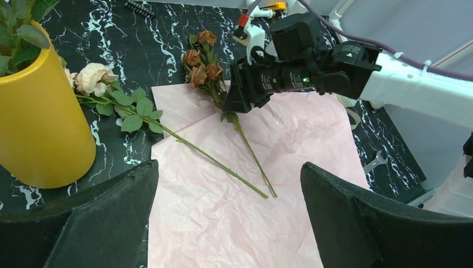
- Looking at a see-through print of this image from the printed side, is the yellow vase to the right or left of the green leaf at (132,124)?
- left
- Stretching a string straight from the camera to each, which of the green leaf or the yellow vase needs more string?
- the green leaf
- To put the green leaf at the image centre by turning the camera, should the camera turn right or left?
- left
